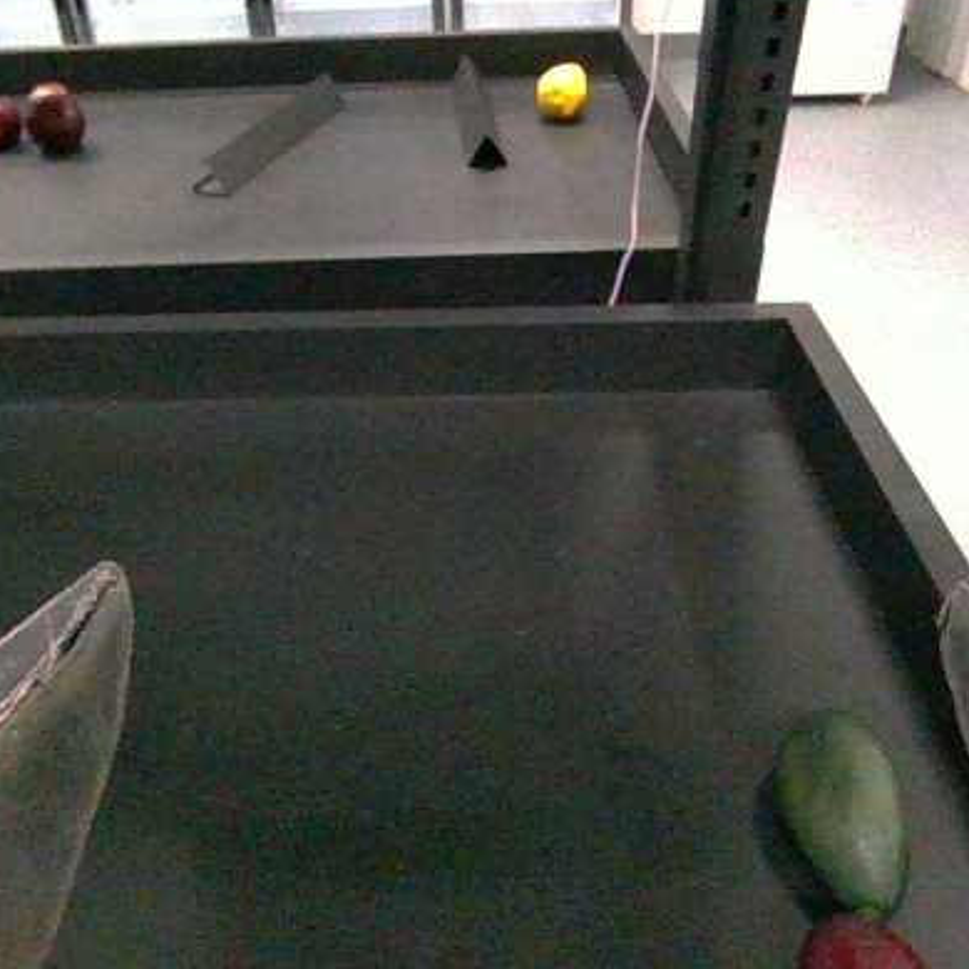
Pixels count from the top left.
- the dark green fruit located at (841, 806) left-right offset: 17.2 centimetres right
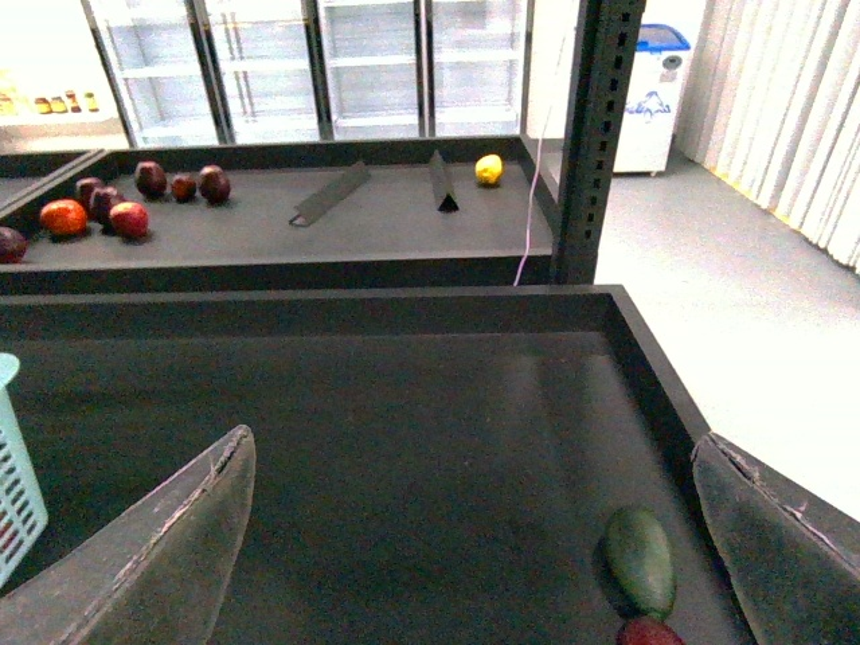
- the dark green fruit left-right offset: 17.2 centimetres right
